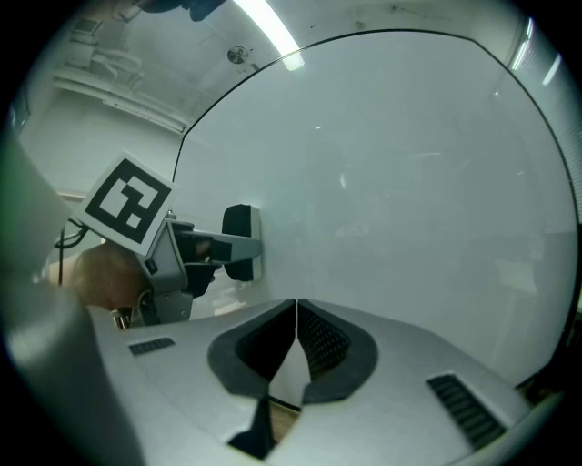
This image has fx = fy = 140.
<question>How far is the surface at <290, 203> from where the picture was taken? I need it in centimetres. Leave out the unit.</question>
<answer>18.2</answer>
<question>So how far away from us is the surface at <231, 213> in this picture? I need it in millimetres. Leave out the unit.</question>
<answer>198</answer>
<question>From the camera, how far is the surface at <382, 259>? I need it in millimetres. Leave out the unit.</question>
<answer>129</answer>
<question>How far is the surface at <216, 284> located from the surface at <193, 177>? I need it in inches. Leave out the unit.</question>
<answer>12.4</answer>
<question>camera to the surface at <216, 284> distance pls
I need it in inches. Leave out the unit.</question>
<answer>9.8</answer>
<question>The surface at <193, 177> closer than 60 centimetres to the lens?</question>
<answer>Yep.</answer>
